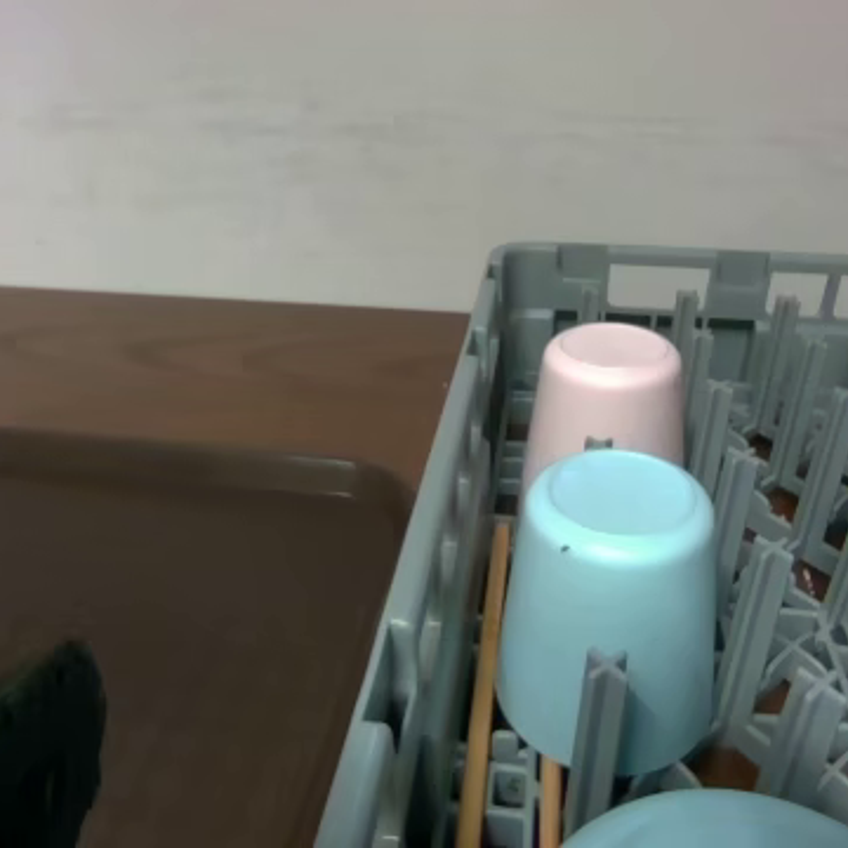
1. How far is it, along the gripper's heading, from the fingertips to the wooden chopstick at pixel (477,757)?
~4.3 in
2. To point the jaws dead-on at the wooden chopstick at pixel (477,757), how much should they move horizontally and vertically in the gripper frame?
0.2 in to the right, 5.3 in down
